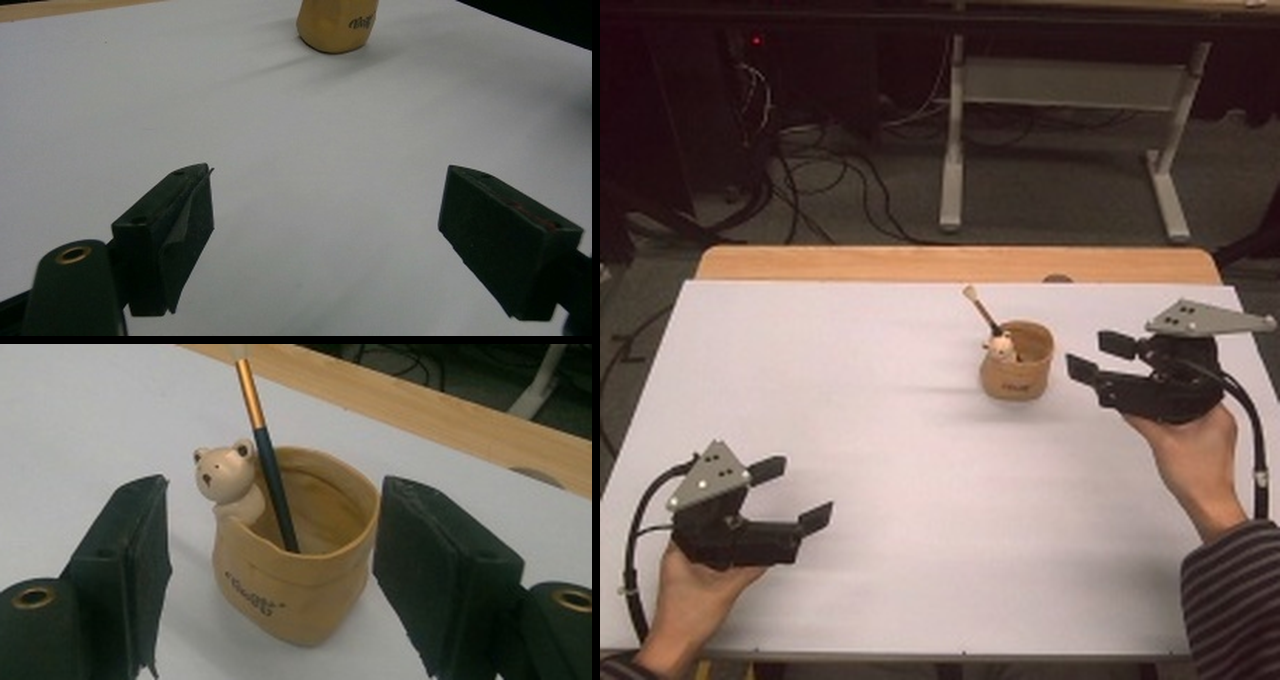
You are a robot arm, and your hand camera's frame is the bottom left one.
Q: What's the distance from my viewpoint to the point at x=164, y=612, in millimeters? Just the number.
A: 270
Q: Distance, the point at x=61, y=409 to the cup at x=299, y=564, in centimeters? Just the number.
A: 31.1
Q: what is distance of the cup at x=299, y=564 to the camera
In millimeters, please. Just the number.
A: 207
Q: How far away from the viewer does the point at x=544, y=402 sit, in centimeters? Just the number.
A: 159.5
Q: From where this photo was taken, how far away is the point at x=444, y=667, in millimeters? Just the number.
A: 84
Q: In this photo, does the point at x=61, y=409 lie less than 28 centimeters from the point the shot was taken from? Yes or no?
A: no
